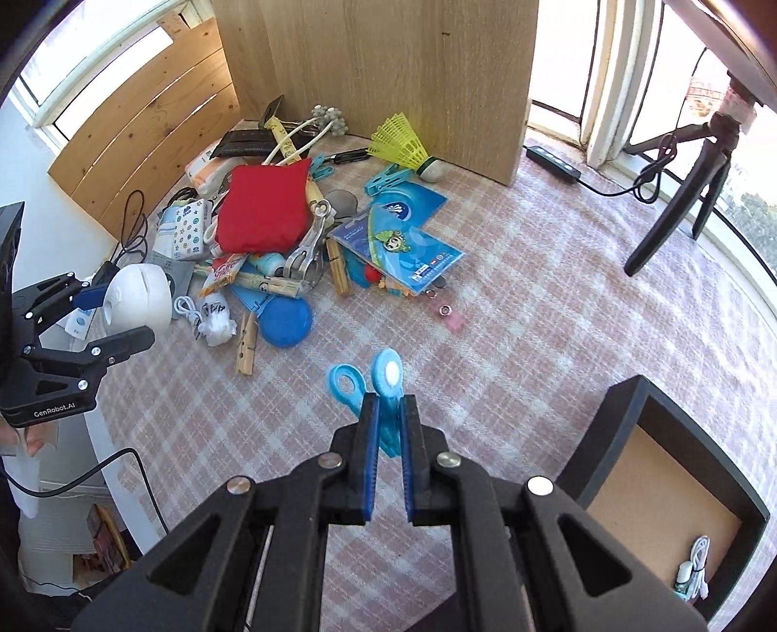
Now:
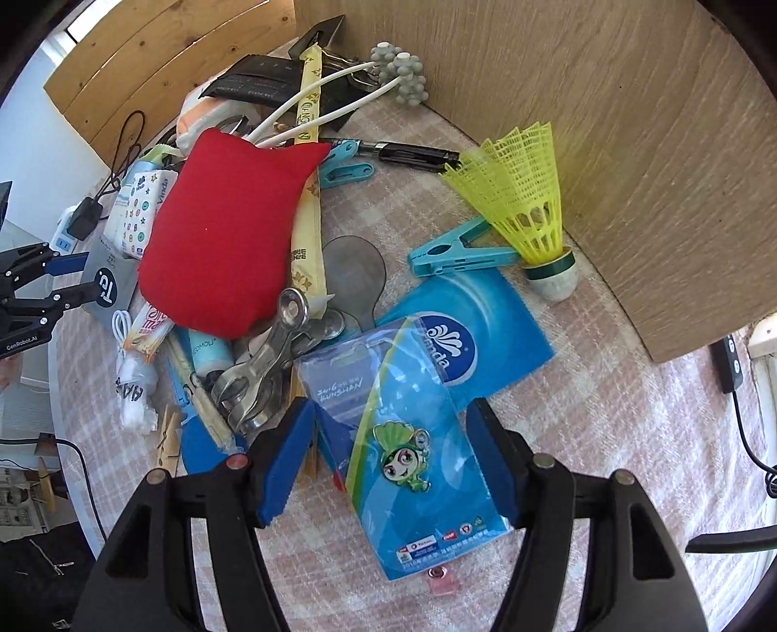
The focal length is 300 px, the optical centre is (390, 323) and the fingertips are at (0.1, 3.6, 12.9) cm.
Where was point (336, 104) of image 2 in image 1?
[300, 145]
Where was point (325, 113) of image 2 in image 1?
[298, 148]
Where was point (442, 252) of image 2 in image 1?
[378, 180]
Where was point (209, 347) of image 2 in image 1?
[273, 258]
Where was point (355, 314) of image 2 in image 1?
[348, 216]
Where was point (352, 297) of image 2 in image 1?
[345, 211]
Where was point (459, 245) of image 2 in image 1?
[384, 175]
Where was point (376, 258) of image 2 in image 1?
[350, 195]
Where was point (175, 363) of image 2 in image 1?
[247, 283]
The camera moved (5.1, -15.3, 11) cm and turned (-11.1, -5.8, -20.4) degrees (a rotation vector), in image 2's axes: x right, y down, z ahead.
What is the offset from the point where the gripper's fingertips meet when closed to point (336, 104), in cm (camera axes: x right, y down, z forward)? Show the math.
In image 1: (300, 145)
Lens distortion: noticeable, but triangulation still works here
Without the rotation = (300, 145) rotated by (11.1, 5.8, 20.4) degrees = (408, 41)
Parallax in x = 408 − 336 = 72 px
Pixels from centre = 408 − 390 = 18 px
Depth = (focal length × move right − pixels from centre × move ahead) / parallax = (300 × 5.1 − 18 × 11) / 72 = (1530 − 198) / 72 = 1332 / 72 = 18.5 cm
Right of the camera ≈ -4.2 cm
Down from the camera ≈ -17.0 cm
Offset = (right, down, depth) − fingertips = (-4.2, -17.0, 18.5) − (0.1, 3.6, 12.9) = (-4.3, -20.6, 5.6) cm
Would the fingertips close on that exact spot? no
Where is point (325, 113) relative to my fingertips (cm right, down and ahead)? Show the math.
In image 1: (298, 148)
Lens distortion: too large to triangulate
Depth ≈ 17.0 cm
Right of the camera ≈ -4.6 cm
Down from the camera ≈ -14.9 cm
Offset = (right, down, depth) − fingertips = (-4.6, -14.9, 17.0) − (0.1, 3.6, 12.9) = (-4.7, -18.5, 4.1) cm
Would the fingertips close on that exact spot? no
